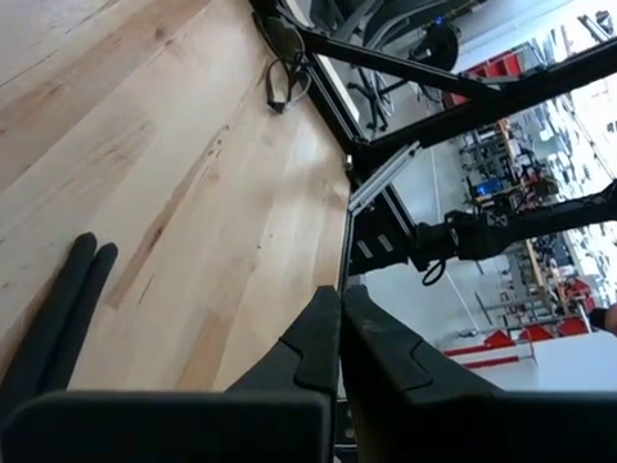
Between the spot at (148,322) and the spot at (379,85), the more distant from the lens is the spot at (379,85).
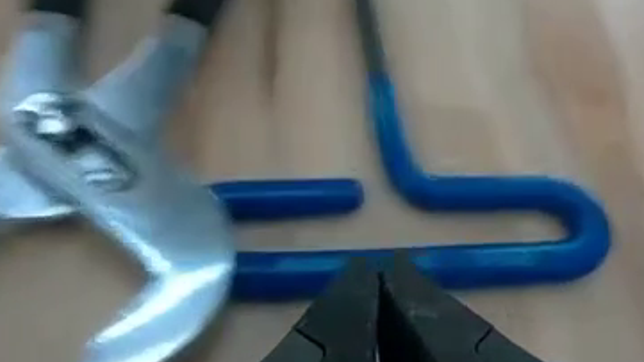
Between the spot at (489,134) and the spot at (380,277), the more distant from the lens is the spot at (489,134).
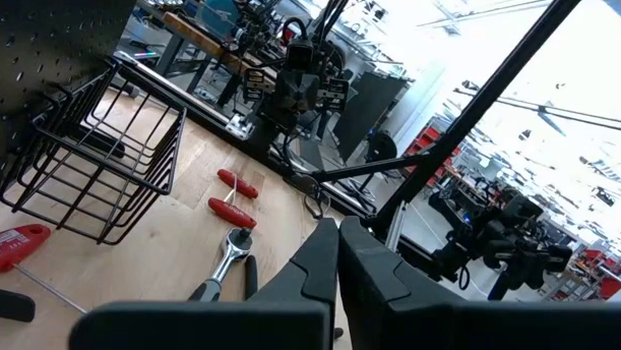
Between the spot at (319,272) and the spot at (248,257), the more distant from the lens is the spot at (248,257).
